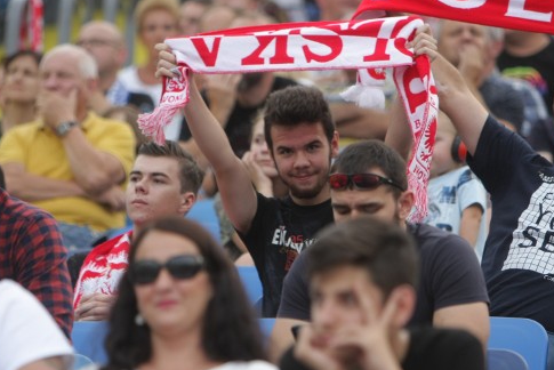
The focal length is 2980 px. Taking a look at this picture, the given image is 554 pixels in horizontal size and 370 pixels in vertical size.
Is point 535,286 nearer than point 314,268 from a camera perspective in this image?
No

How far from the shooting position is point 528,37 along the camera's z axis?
18.9 m

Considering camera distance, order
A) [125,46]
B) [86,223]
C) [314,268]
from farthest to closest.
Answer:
[125,46] → [86,223] → [314,268]

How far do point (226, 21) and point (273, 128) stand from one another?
7.66 m

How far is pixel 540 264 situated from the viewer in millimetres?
11658

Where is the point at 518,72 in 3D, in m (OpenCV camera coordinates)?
(1.51, -0.70, 18.64)

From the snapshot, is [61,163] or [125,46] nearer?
[61,163]

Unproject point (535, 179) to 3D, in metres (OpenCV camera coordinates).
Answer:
(1.04, -0.02, 12.05)

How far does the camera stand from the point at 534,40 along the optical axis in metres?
18.9

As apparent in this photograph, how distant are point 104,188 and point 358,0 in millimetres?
6975

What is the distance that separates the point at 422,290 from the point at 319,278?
7.96 ft

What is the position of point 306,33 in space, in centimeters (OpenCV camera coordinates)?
(12, -61, 1204)

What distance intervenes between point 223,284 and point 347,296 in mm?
699

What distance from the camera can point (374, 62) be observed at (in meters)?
11.7

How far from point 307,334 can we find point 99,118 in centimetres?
946

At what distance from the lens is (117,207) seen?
15804 millimetres

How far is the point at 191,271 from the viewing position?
304 inches

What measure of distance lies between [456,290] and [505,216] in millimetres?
2486

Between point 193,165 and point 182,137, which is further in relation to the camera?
point 182,137

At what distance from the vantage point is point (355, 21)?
12.1m

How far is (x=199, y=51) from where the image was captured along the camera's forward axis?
1205 cm

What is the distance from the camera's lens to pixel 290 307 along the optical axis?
982 cm

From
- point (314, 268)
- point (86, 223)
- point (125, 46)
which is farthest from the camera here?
point (125, 46)
